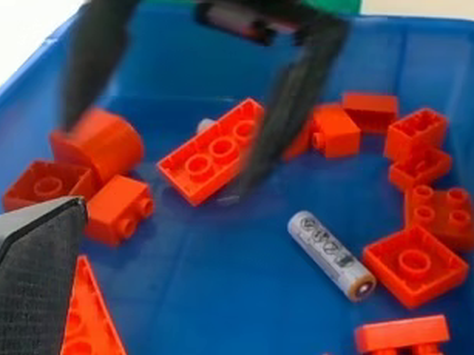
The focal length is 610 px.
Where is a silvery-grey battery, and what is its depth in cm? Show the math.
Pixel: (317, 240)
Edges: (291, 217), (368, 294)
Span in the image = sqrt((368 - 291)^2 + (294 - 217)^2) = 109 px
Real span: about 4.7 cm
Depth = focal length * real span / span in the image = 610 * 4.7 / 109 = 26.3 cm
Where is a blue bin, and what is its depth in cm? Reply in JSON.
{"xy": [224, 312], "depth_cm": 24.4}
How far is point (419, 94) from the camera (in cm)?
34.8
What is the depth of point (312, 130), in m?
0.331
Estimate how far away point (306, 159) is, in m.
0.324
